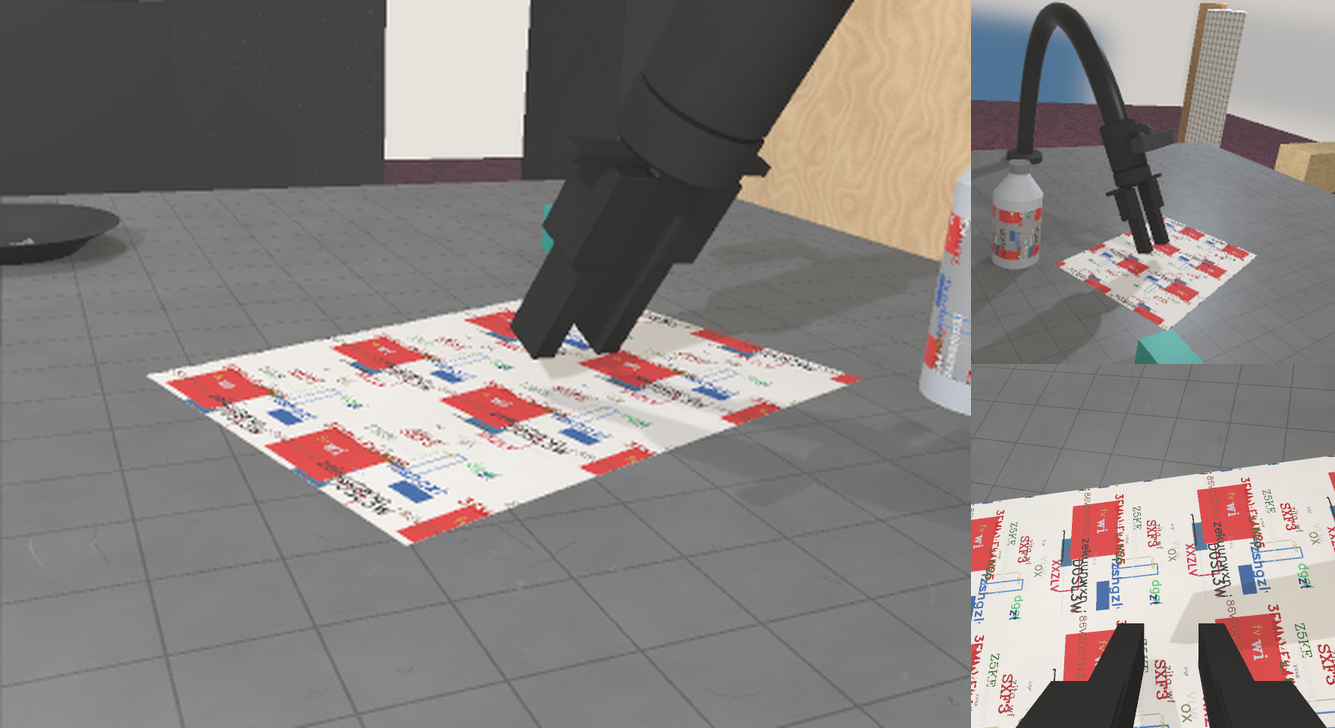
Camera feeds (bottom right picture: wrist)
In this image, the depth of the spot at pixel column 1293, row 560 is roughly 18.4 centimeters.
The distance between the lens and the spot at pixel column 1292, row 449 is 21.7 centimeters.
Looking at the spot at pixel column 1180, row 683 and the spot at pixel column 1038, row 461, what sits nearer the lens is the spot at pixel column 1180, row 683.
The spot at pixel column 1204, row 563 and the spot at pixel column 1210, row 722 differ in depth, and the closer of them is the spot at pixel column 1210, row 722.
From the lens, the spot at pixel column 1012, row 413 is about 28.0 centimeters away.
